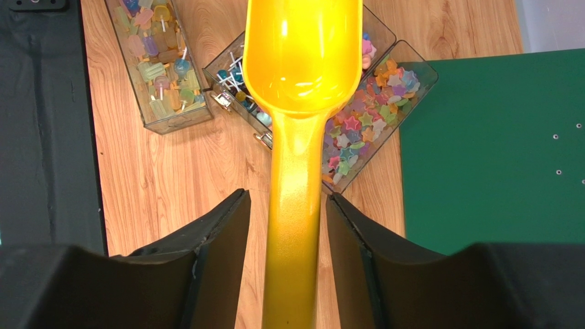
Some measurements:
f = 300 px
1. How far is the spot at pixel (169, 191) to the spot at pixel (180, 149) in centimetres? Return JSON.
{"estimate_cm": 6.1}
2. Relative to the camera, is the spot at pixel (180, 149) farther off than the spot at pixel (379, 266)? Return JSON.
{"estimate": true}
3. Can you estimate how far the spot at pixel (379, 266) is from the spot at pixel (445, 156) in centimetres? Return JSON.
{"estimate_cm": 45.5}
